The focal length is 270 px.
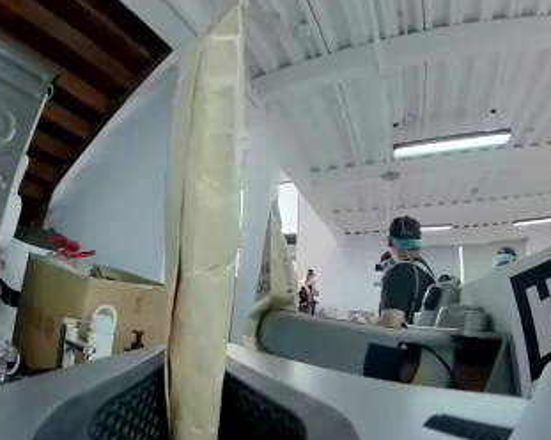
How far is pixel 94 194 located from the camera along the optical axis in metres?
1.772

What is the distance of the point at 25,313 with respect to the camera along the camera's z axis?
0.771 m

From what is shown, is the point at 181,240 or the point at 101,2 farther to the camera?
the point at 101,2

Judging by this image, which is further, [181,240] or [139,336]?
[139,336]

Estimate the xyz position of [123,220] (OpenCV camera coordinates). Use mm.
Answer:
(-975, 8, 1539)

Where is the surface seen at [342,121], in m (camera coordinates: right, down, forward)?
(0.757, -1.042, 2.909)

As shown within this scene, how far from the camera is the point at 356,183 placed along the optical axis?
4.089 metres

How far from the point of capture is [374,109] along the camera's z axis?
2.691m

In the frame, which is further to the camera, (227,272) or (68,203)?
(68,203)

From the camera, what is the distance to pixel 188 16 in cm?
132.4

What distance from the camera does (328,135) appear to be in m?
3.178

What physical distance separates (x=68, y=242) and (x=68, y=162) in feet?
4.570

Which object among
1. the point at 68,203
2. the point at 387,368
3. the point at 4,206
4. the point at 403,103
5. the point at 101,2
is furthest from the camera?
the point at 403,103

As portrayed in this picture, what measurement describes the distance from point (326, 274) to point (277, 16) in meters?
4.654

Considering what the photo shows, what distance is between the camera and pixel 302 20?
1.711 meters

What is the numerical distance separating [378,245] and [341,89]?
3579 mm

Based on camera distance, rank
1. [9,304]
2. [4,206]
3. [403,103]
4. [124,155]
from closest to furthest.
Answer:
[4,206] < [9,304] < [124,155] < [403,103]

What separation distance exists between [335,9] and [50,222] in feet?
9.964

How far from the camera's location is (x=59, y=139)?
171.4cm

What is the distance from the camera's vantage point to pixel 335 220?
5.030 metres

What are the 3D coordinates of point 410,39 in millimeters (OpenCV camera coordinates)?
(1055, -1260, 1766)

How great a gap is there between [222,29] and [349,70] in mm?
2232

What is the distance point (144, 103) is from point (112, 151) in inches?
18.68
